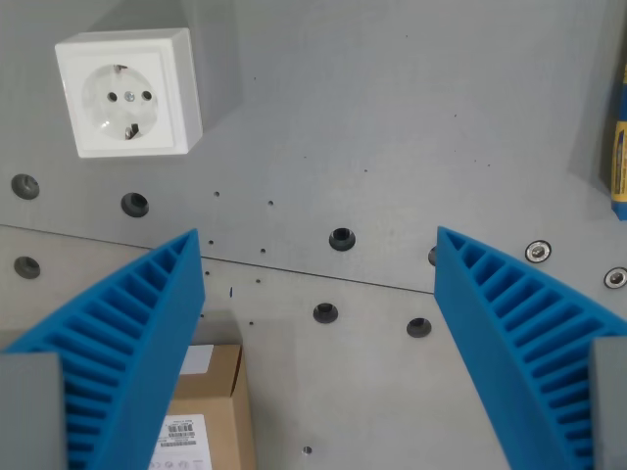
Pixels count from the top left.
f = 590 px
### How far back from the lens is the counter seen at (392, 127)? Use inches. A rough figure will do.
about 15 inches

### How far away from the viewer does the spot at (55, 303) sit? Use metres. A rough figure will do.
about 0.43 metres

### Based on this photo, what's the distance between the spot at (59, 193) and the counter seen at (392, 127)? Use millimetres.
about 221 millimetres

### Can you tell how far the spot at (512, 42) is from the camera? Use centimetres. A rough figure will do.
about 35 centimetres

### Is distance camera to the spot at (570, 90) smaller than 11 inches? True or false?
false

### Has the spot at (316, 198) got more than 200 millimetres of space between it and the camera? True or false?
true

